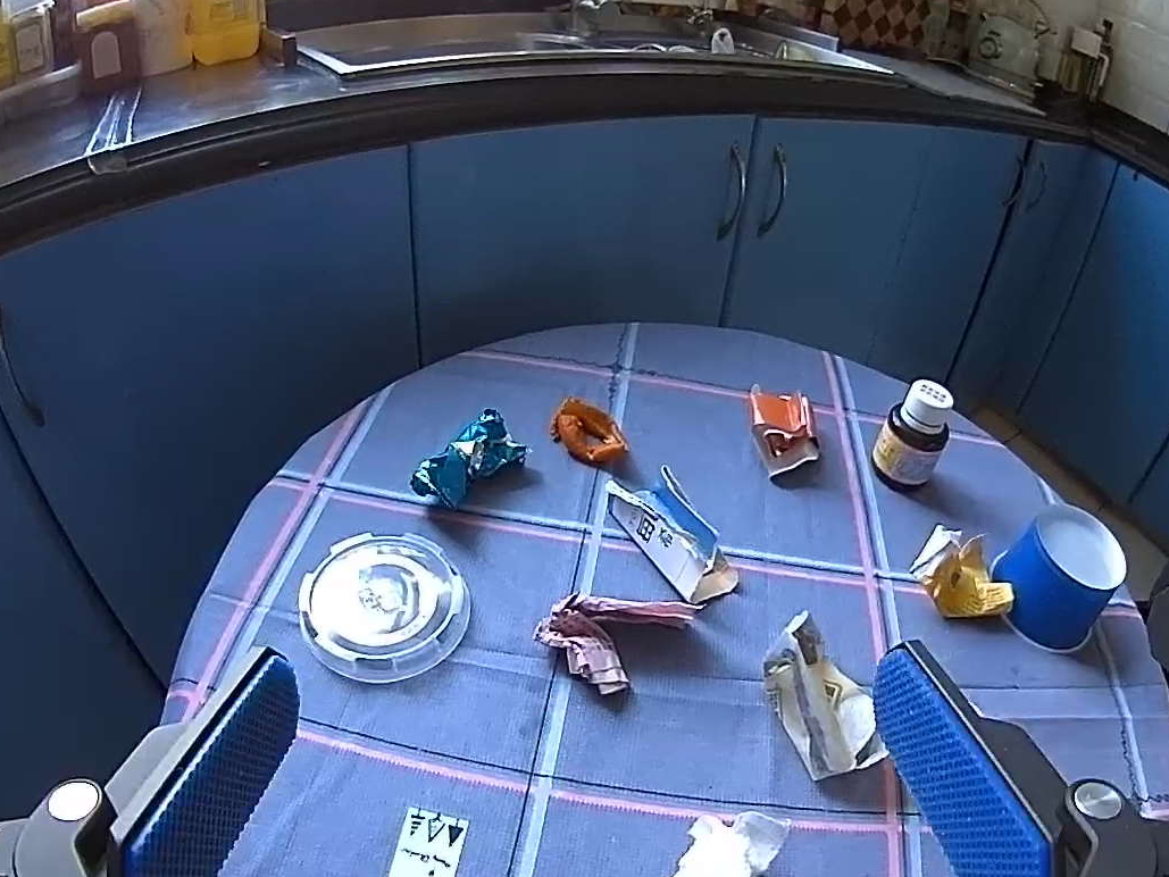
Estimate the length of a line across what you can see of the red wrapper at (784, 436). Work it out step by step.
Actual size ≈ 5.4 cm
Edges: (774, 392), (793, 472)
Size in pixels = √((793 − 774)² + (472 − 392)²) = 82 px
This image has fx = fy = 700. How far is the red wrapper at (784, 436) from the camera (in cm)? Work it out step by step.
Depth = focal length × actual size ÷ size in pixels = 700 × 5.4 ÷ 82 = 46.1 cm
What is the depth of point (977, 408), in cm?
154.3
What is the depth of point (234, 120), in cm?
40.9
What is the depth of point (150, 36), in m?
0.581
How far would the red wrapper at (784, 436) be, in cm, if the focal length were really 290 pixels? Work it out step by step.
Depth = focal length × actual size ÷ size in pixels = 290 × 5.4 ÷ 82 = 19.1 cm
